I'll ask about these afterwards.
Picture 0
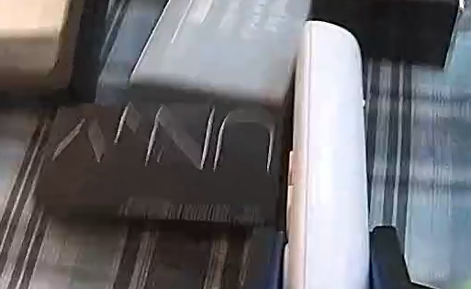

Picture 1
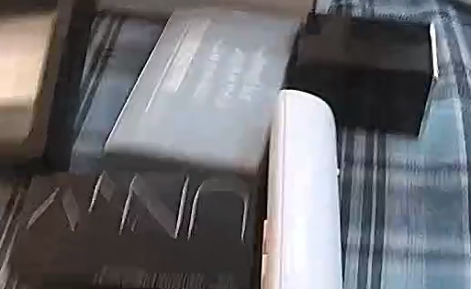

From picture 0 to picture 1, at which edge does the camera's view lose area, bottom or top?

bottom

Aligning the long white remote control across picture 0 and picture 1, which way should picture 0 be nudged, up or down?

down

